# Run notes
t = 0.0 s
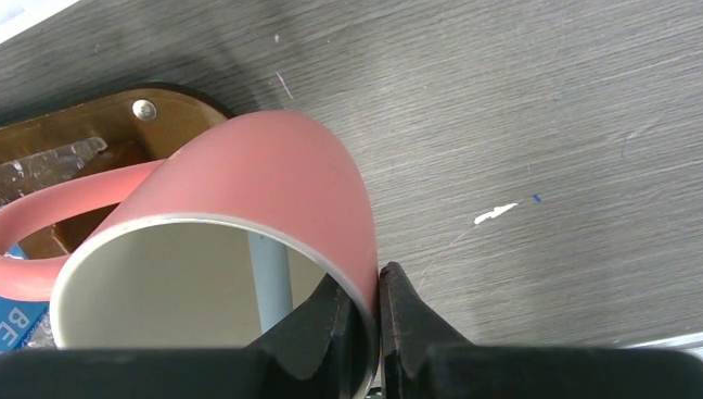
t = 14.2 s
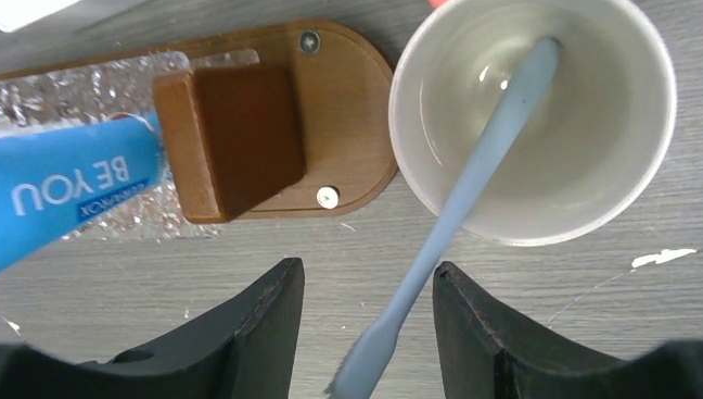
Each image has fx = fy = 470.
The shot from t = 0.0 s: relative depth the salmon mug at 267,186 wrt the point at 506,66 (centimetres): -13
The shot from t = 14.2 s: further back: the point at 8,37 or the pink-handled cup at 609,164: point at 8,37
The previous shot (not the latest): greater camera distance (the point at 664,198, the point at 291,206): point at 664,198
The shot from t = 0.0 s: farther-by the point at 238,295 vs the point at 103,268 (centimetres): 4
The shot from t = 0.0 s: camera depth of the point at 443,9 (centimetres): 23
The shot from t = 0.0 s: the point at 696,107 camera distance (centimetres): 25
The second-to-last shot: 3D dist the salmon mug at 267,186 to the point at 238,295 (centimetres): 8
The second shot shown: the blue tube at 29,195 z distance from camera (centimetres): 15
